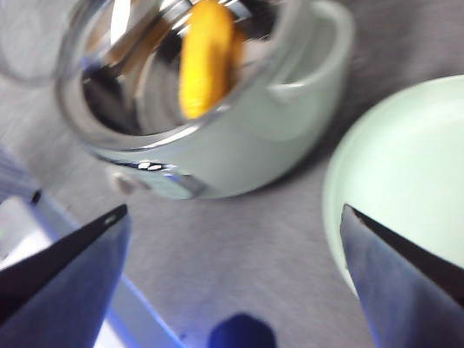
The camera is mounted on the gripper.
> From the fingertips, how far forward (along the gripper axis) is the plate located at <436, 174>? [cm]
15.5 centimeters
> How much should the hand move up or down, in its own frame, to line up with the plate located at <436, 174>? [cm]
6.1 centimeters down
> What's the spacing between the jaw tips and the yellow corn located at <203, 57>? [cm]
24.1 centimeters
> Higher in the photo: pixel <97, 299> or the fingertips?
the fingertips
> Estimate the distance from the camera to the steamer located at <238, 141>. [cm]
27.4 centimeters
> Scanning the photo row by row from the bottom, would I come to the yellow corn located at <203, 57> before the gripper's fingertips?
no
